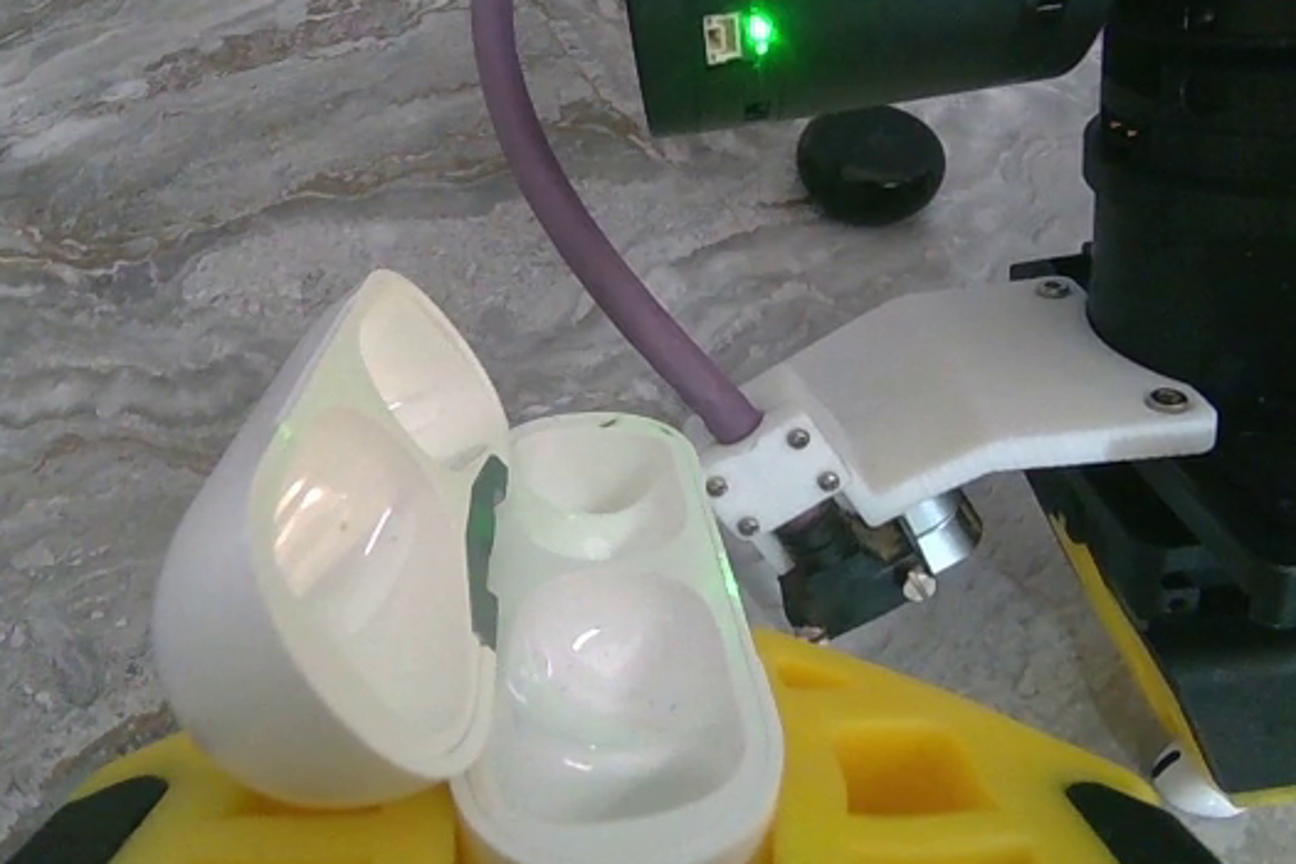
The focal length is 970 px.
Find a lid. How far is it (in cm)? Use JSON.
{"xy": [359, 485], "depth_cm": 6.6}
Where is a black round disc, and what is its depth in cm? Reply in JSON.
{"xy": [870, 164], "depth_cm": 31.9}
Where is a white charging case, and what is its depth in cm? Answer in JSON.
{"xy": [376, 633], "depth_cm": 5.9}
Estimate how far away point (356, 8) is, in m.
0.407
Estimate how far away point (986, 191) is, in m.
0.337
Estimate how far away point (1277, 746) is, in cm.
14.3
